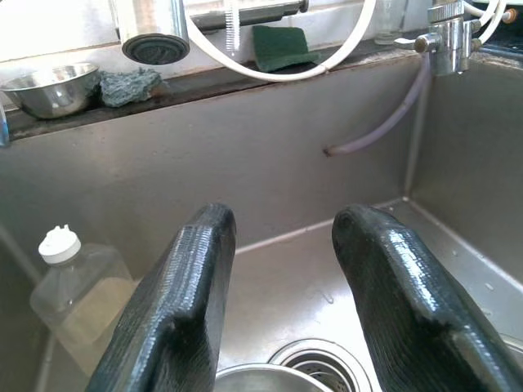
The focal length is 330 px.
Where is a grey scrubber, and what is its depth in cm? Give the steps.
Position in the image: (122, 89)
Opposite edges: (101, 89), (156, 86)
Size in pixels = sqrt((156 - 101)^2 + (89 - 86)^2) = 55 px
Actual size ≈ 5.2 cm
Depth = focal length * actual size / size in pixels = 330 * 5.2 / 55 = 31.2 cm
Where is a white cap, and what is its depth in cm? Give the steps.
Position in the image: (60, 244)
Opposite edges: (49, 231), (68, 259)
Size in pixels = sqrt((68 - 49)^2 + (259 - 231)^2) = 34 px
Actual size ≈ 2.8 cm
Depth = focal length * actual size / size in pixels = 330 * 2.8 / 34 = 27.2 cm
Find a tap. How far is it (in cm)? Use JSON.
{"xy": [449, 44], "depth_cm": 25.2}
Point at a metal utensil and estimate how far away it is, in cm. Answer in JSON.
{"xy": [60, 91], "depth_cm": 28.4}
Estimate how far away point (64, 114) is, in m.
0.304
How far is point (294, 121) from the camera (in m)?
0.380
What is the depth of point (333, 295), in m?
0.395
